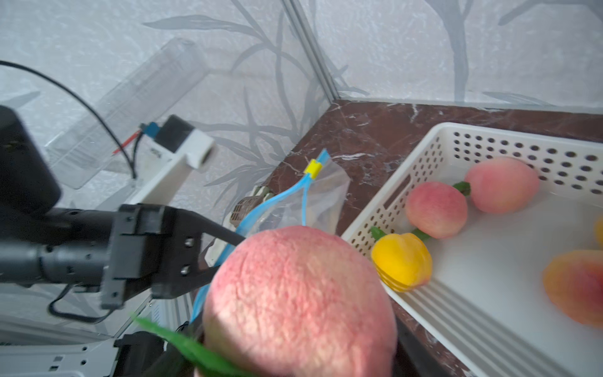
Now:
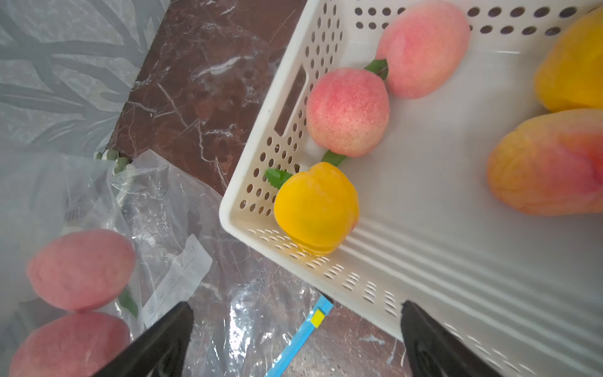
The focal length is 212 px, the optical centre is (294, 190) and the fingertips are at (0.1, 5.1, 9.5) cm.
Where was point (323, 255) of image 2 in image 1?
[397, 289]
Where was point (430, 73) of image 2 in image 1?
[501, 200]
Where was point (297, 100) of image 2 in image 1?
[401, 192]
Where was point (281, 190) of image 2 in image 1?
[378, 241]
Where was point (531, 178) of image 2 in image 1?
[566, 287]
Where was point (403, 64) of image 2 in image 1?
[480, 190]
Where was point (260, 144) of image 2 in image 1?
[372, 210]
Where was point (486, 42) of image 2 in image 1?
[560, 190]
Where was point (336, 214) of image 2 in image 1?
[414, 266]
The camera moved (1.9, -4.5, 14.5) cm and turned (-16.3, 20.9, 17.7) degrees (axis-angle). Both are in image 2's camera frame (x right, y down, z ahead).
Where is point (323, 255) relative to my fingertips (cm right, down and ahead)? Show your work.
Match in image 1: (397, 289)
Lens distortion: small
With the camera's turn undone = (397, 289) rotated by (16.3, -20.9, -17.7) degrees = (322, 198)
Parallax in y = 198 - 255 = -57 px
Pixels from centre = 198 - 190 = 8 px
Depth = (focal length * move down - pixels from centre * move ahead) / parallax = (212 * (-4.5) - 8 * 14.5) / (-57) = (-954 - 116) / (-57) = -1070 / (-57) = 18.8 cm
Right of the camera ~ 2.6 cm
Down from the camera ~ 5.4 cm
From the fingertips = (right, down, depth) - fingertips = (2.6, 5.4, 18.8) - (0.1, 5.1, 9.5) = (2.5, 0.3, 9.3) cm
Would the fingertips close on that exact spot? no
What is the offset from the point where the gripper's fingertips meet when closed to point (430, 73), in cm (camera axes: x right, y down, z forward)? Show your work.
Match in image 1: (501, 200)
Lens distortion: small
With the camera's turn undone = (501, 200) rotated by (16.3, -20.9, -17.7) degrees = (380, 101)
Parallax in x = 380 - 430 = -50 px
Pixels from centre = 380 - 294 = 86 px
Depth = (focal length * move right - pixels from centre * move ahead) / parallax = (212 * 1.9 - 86 * 14.5) / (-50) = (402.8 - 1247) / (-50) = -844.2 / (-50) = 16.9 cm
Right of the camera ~ 10.9 cm
Down from the camera ~ -8.7 cm
From the fingertips = (right, down, depth) - fingertips = (10.9, -8.7, 16.9) - (0.1, 5.1, 9.5) = (10.8, -13.8, 7.4) cm
Would the fingertips close on that exact spot? no
